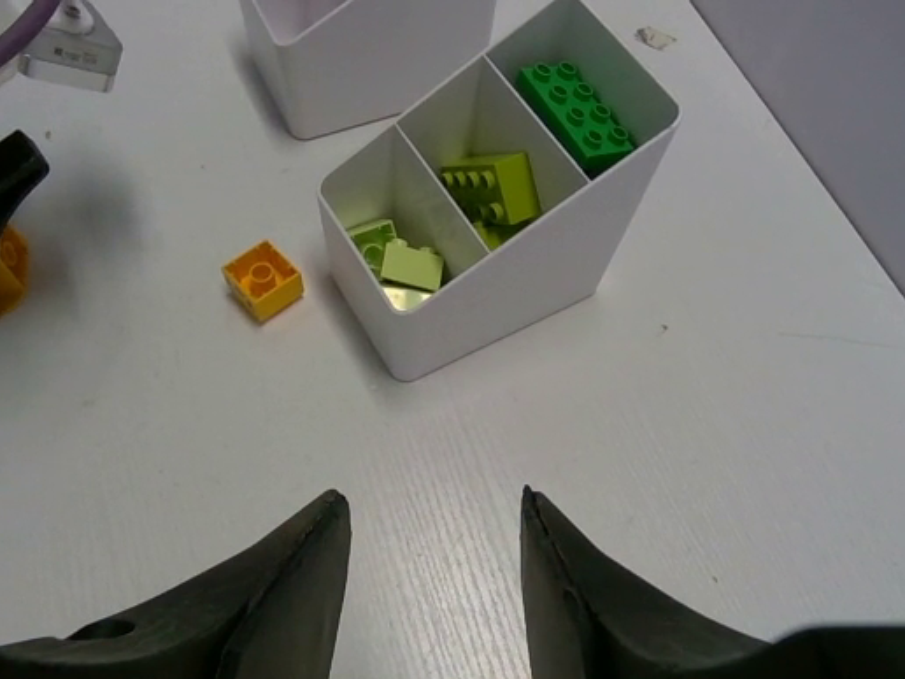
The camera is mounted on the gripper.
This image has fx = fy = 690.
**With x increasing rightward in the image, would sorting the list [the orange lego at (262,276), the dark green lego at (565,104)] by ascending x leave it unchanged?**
yes

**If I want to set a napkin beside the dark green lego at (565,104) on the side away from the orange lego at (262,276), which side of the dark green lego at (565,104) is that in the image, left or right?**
right

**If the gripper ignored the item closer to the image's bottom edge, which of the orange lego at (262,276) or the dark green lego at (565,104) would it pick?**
the dark green lego

